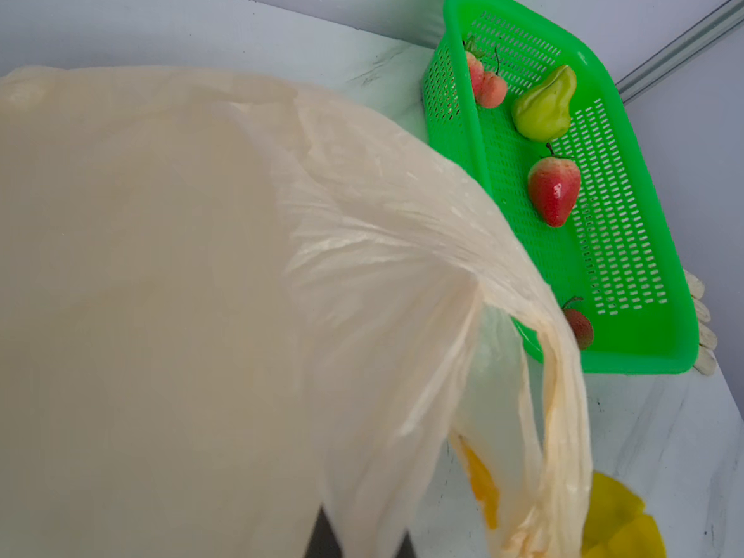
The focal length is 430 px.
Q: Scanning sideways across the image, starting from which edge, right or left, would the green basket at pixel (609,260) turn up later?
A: Left.
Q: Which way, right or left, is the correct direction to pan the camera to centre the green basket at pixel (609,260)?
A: Right.
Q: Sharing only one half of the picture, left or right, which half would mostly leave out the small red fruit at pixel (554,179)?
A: Left.
